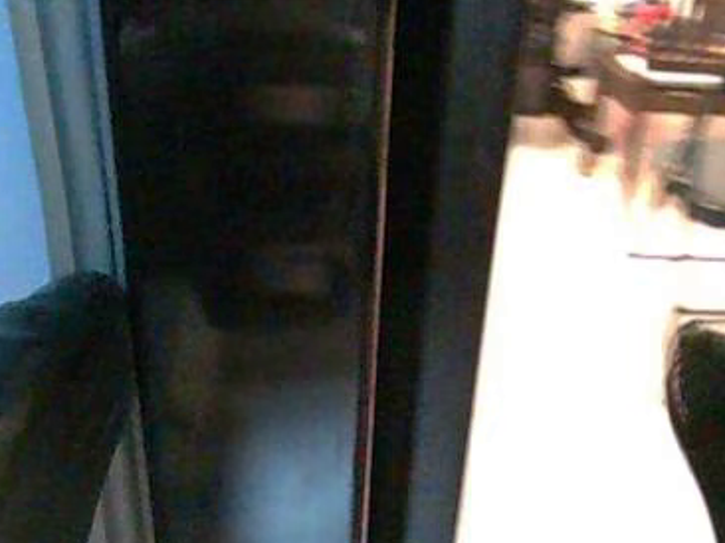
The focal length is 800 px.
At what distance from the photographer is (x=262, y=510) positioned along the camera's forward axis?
0.113 m

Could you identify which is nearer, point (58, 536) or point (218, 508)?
point (58, 536)

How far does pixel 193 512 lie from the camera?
0.112 meters

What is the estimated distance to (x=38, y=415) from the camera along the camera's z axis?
7.0 cm

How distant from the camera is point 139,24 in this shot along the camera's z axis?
0.078m

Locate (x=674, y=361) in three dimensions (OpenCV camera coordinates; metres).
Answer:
(0.039, 0.011, 0.101)

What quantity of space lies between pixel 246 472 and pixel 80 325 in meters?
0.038

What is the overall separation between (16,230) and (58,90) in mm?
22

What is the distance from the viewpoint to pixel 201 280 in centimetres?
9.4

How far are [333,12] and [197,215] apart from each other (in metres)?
0.027

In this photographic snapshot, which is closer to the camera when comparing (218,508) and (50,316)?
(50,316)

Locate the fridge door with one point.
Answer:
(286,244)

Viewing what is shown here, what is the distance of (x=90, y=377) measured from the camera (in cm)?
8.1

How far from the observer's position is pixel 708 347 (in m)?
0.094

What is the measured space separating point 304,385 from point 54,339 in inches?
1.39

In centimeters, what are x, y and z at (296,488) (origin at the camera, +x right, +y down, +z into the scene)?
(-0.9, 3.0, 11.2)

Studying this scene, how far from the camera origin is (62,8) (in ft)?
0.271
